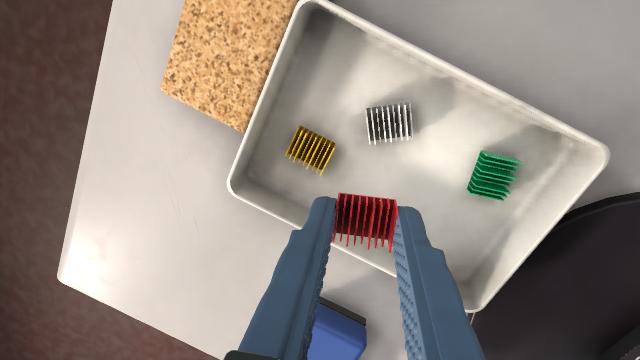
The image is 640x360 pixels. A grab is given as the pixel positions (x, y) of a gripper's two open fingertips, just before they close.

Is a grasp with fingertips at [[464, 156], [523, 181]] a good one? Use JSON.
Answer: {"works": true}

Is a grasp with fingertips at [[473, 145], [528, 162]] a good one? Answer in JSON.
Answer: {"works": true}

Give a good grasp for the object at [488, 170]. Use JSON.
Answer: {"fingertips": [[479, 203], [505, 143]]}

